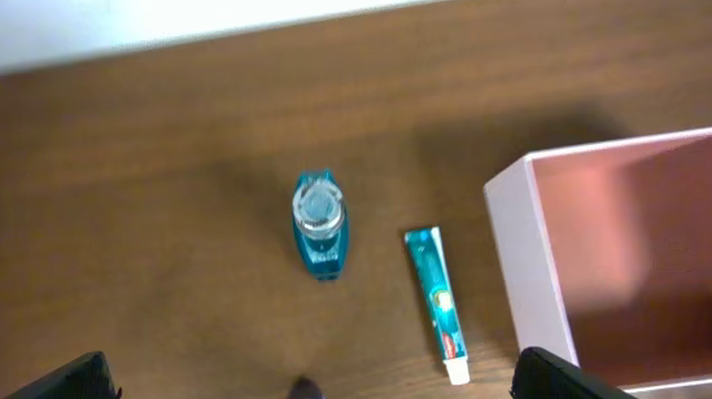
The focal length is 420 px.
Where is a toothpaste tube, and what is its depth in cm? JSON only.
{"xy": [423, 240], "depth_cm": 41.3}
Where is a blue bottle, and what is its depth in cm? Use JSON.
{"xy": [319, 209], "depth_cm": 25.0}
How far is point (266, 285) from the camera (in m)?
0.42
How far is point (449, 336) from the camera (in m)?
0.39
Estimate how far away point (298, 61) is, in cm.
46.4
